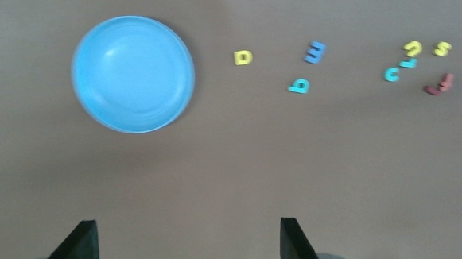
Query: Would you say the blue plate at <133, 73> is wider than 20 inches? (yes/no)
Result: No.
